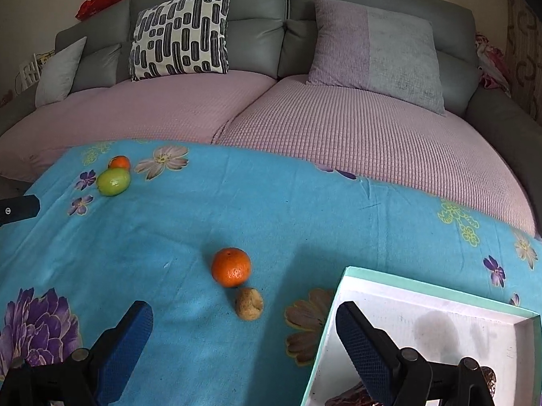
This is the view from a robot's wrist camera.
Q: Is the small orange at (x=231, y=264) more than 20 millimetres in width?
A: yes
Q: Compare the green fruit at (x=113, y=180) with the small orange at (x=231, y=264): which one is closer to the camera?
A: Should be the small orange.
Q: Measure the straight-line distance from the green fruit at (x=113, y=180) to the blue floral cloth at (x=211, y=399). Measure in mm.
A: ~288 millimetres
